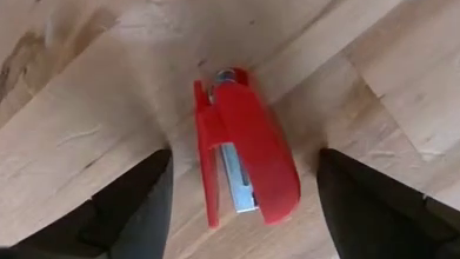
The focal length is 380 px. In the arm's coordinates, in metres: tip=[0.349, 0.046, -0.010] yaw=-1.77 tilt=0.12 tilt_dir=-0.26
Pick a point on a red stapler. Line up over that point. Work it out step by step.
Red stapler: at (248, 185)
Going straight down, the gripper lands at: (251, 163)
Offset right in the picture: about -0.001 m
Offset up in the picture: about -0.003 m
Picture right, in the arm's axes = (cos(yaw), sin(yaw)) = (cos(-1.77), sin(-1.77)) = (-0.198, -0.980)
Picture up, in the arm's axes = (-sin(yaw), cos(yaw)) = (0.980, -0.198)
Move = offset right * picture right + offset up * picture up = -0.001 * (-0.198, -0.980) + (-0.003) * (0.980, -0.198) = (-0.003, 0.002) m
Goal = tip + move = (0.349, 0.046) + (-0.003, 0.002) = (0.346, 0.048) m
Length of the move = sqrt((-0.003)^2 + 0.002^2) = 0.004 m
Lined up already (within 0.02 m)? 0.004 < 0.02, so yes
